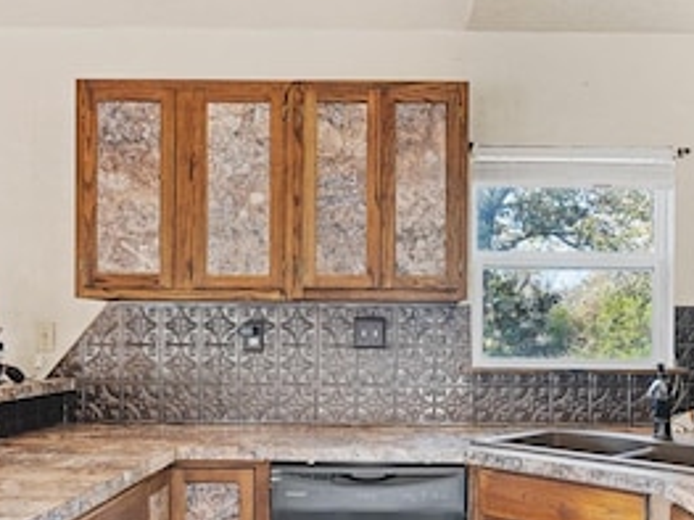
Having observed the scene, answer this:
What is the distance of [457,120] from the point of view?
2892 millimetres

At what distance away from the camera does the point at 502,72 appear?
3.31 meters

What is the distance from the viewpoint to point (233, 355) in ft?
10.7

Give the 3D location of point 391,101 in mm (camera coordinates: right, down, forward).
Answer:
(154, -513, 2923)

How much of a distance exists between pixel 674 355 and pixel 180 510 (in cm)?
186

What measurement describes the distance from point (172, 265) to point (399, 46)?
3.96ft

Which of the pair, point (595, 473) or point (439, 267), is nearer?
point (595, 473)

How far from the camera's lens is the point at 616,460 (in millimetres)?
2236

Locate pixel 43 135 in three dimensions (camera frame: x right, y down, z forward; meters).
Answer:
(-1.15, -0.46, 3.45)

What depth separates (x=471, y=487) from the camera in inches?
98.9

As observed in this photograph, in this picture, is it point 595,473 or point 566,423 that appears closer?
point 595,473

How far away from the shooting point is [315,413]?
322 centimetres

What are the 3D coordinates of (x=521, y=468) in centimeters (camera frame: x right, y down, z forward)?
(49, 59, 236)

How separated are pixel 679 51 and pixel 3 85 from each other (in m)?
2.56

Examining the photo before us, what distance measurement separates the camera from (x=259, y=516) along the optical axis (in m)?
2.57

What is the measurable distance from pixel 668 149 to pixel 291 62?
1453mm

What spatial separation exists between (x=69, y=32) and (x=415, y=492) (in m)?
2.21

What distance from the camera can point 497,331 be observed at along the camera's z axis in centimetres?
327

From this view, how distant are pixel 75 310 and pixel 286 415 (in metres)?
0.90

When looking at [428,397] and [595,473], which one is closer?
[595,473]

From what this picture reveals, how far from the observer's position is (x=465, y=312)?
322cm
